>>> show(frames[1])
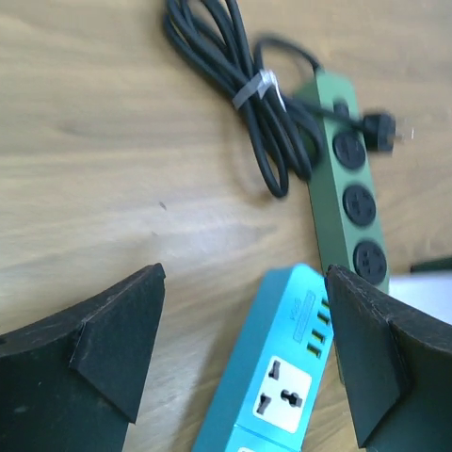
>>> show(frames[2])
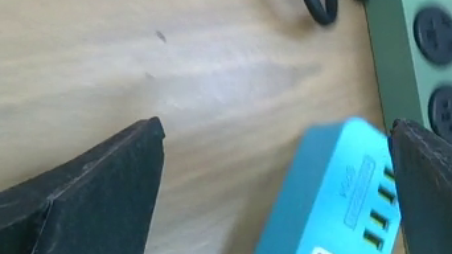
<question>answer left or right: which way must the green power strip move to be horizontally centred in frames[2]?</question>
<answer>left</answer>
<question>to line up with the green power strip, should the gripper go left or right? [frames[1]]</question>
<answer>right</answer>
